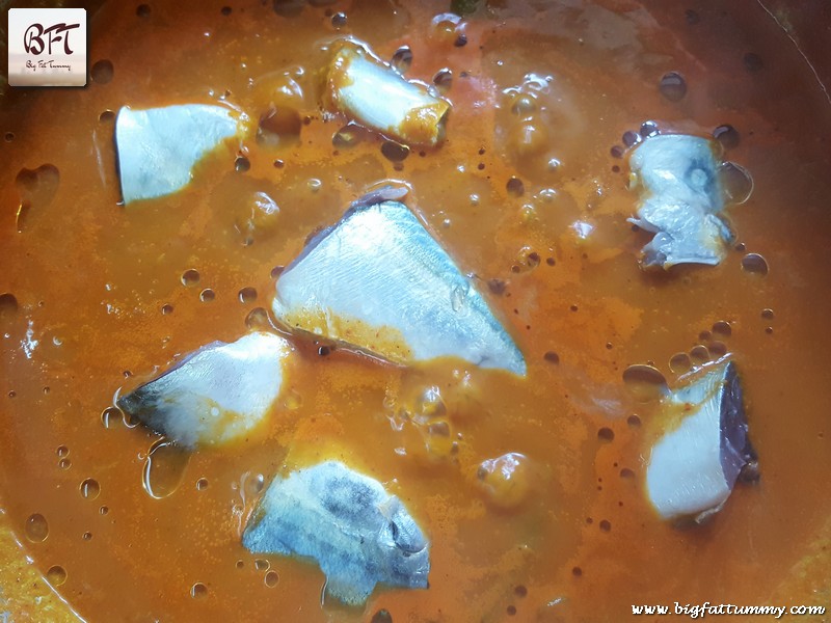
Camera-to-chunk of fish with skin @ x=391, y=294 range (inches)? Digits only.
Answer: 13.4
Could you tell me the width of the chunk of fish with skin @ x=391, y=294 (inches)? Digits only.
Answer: 1.7
